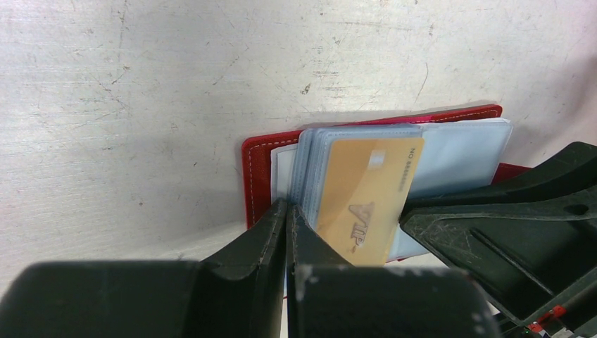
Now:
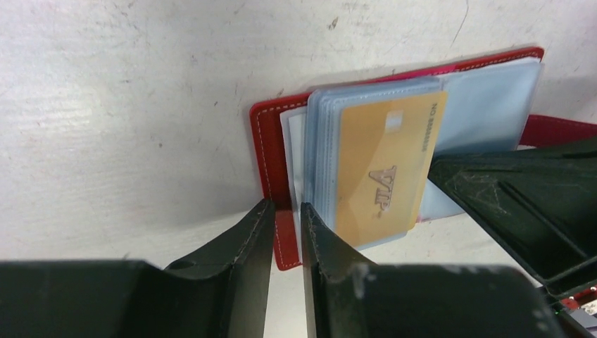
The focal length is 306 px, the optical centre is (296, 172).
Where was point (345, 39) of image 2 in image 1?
[317, 102]
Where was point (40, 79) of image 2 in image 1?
[23, 151]
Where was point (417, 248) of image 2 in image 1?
hidden
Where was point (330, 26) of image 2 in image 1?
[303, 91]
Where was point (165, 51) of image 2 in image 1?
[147, 120]
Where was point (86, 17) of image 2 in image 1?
[71, 94]
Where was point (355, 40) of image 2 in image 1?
[327, 102]
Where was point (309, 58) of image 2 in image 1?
[284, 120]
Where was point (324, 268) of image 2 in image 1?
on the gripper
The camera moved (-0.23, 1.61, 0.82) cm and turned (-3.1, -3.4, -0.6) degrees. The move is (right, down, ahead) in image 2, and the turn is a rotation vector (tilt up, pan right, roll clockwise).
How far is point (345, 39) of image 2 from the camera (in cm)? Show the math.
Match in image 1: (317, 102)
Lens distortion: small
Without the rotation = (317, 102) rotated by (3.1, 3.4, 0.6) degrees = (337, 84)
Parallax in y = 84 − 39 = 45 px
Pixels from centre = 84 − 172 = -88 px
Depth = (focal length × move down − pixels from centre × move ahead) ÷ parallax = (306 × 1.61 − (-88) × 0.82) ÷ 45 = (492.66 − (-72.16)) ÷ 45 = 564.82 ÷ 45 = 12.6 cm
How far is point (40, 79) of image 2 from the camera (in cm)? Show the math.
Match in image 1: (23, 151)
Lens distortion: small
Without the rotation = (23, 151) rotated by (3.1, 3.4, 0.6) degrees = (53, 133)
Parallax in y = 133 − 79 = 54 px
Pixels from centre = 133 − 172 = -39 px
Depth = (focal length × move down − pixels from centre × move ahead) ÷ parallax = (306 × 1.61 − (-39) × 0.82) ÷ 54 = (492.66 − (-31.98)) ÷ 54 = 524.64 ÷ 54 = 9.7 cm
